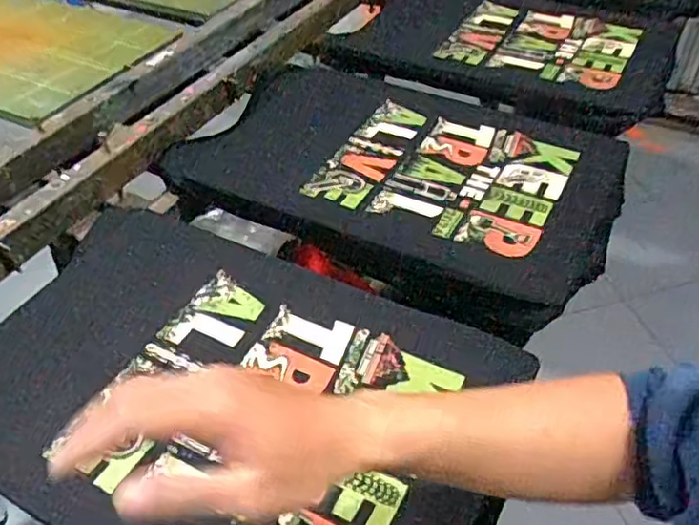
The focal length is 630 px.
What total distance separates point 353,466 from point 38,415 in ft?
2.038

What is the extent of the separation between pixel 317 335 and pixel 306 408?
40.2cm

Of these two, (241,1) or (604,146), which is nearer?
(604,146)

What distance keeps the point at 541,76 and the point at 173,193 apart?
0.705m

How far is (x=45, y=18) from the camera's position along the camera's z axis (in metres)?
1.394

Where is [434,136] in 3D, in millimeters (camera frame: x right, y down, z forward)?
(141, -208, 1043)

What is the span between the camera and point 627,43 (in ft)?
4.005

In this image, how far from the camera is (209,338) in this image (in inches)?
29.64

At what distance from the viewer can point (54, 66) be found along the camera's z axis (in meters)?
1.231

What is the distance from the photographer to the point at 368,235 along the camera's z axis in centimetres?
89.0

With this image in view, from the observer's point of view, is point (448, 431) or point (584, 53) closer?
point (448, 431)

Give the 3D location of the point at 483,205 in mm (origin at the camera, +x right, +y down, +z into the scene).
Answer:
(195, -82, 910)

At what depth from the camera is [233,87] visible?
1.134 m

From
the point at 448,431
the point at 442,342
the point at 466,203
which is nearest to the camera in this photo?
the point at 448,431

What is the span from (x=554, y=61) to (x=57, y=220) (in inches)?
36.55

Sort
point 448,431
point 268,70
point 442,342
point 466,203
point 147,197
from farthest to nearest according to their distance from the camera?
point 268,70, point 147,197, point 466,203, point 442,342, point 448,431

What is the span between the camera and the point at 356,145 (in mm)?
1030

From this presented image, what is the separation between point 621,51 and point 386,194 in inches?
24.53

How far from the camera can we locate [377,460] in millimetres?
361

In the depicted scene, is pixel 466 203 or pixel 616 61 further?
pixel 616 61

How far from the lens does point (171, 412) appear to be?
0.323 metres

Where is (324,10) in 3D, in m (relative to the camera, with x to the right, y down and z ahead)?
(-0.055, -0.558, 1.405)

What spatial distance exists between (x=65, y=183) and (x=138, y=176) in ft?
0.416
